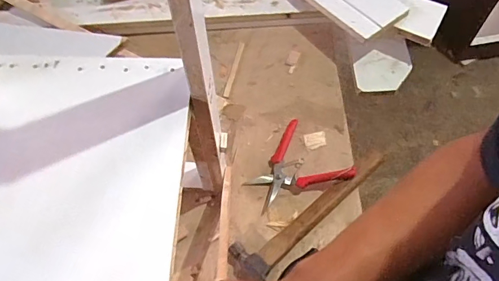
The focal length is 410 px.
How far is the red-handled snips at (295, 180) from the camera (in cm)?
72.1
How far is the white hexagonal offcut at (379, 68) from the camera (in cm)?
83.2
